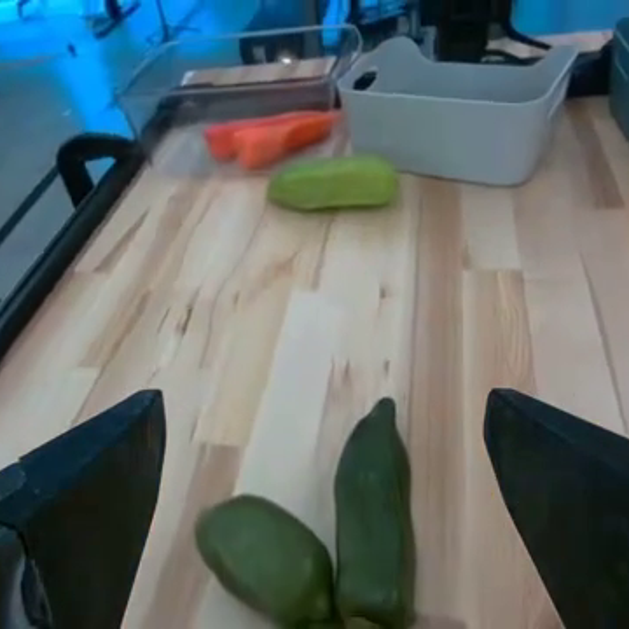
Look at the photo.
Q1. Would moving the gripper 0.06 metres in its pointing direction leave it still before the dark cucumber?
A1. yes

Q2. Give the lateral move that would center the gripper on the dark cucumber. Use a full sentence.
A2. Relative to the jaws, the side-to-side position of the dark cucumber is 0.039 metres right.

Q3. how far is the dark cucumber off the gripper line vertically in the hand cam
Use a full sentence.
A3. In the end effector frame, the vertical misalignment between the approach axis and the dark cucumber is 0.130 metres down.

